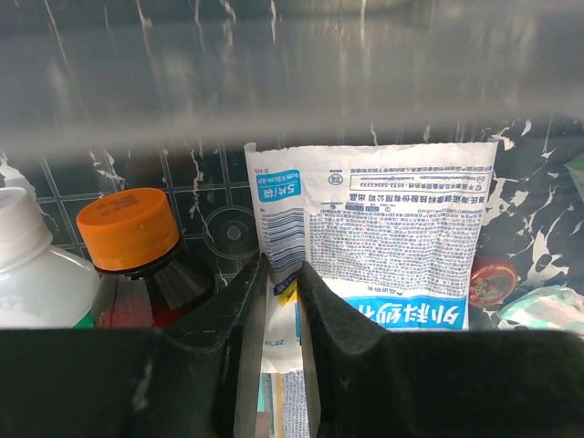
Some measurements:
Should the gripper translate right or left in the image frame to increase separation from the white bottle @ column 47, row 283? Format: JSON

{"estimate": "right"}

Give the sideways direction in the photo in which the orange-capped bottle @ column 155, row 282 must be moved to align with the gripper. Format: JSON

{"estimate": "right"}

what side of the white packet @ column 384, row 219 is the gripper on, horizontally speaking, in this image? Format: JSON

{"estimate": "left"}

